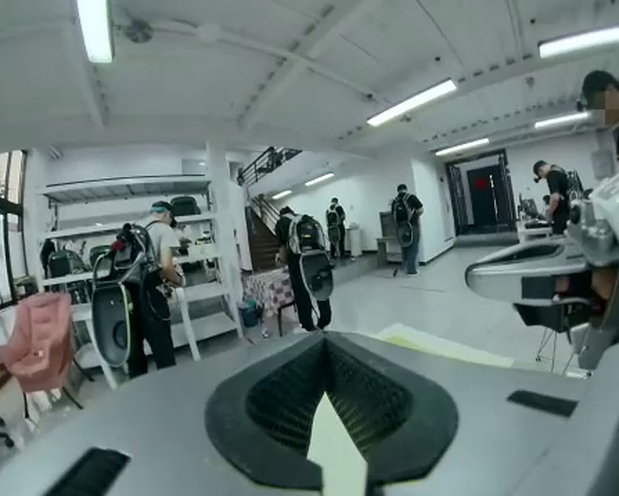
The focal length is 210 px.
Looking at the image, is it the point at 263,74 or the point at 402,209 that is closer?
the point at 263,74

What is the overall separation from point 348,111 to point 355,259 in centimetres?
298.9

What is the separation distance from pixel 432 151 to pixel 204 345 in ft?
19.719

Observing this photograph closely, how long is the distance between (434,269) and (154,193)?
471.2 cm

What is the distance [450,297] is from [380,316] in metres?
1.051

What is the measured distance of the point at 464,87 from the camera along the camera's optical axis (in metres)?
1.905

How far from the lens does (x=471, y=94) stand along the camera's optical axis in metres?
2.158

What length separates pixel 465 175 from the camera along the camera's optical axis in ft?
17.312

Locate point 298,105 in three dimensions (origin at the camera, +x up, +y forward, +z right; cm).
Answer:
(195.0, 251.5, -16.9)

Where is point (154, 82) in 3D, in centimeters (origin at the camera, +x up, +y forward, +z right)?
(167.6, 151.4, -163.6)

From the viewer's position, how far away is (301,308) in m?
2.083

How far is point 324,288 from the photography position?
1931mm

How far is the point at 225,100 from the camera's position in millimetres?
2135

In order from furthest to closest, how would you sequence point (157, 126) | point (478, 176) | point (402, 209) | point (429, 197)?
1. point (478, 176)
2. point (429, 197)
3. point (402, 209)
4. point (157, 126)

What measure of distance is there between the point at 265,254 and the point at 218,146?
2.934 metres

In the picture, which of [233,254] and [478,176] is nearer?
[233,254]

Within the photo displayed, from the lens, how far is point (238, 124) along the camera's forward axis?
8.834 feet

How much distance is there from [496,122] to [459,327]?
4150mm

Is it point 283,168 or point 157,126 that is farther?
point 283,168

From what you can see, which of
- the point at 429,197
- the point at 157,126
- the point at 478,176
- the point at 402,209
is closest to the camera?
the point at 157,126

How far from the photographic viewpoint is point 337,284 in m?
3.883

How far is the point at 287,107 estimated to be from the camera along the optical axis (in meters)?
2.511

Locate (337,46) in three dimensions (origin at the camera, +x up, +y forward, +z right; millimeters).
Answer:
(1915, 1478, 244)
